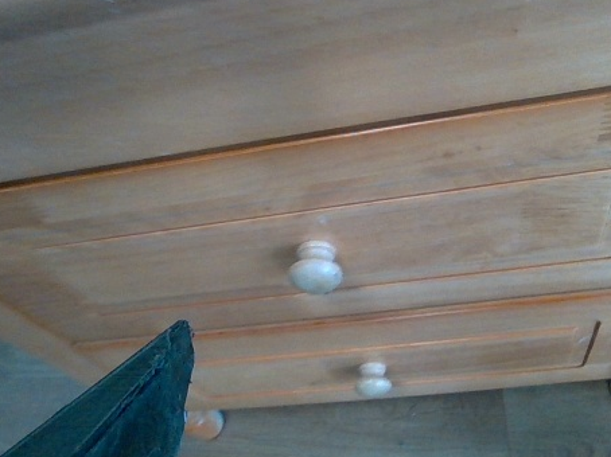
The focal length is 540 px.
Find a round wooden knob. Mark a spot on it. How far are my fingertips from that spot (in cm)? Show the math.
Where the fingertips would meet: pixel (399, 335), depth ≈ 10.0 cm
Round wooden knob: pixel (316, 274), depth ≈ 23.9 cm
Ahead = object depth - fingertip depth = 23.9 - 10.0 = 13.9 cm
Right of the fingertips ≈ -2.6 cm
Down from the fingertips ≈ 0.4 cm
Total distance = √(ahead² + right² + down²) = √(13.9² + (-2.6)² + 0.4²) = 14.1 cm
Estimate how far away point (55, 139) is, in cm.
19.0
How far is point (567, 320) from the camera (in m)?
0.317
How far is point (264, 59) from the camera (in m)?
0.163
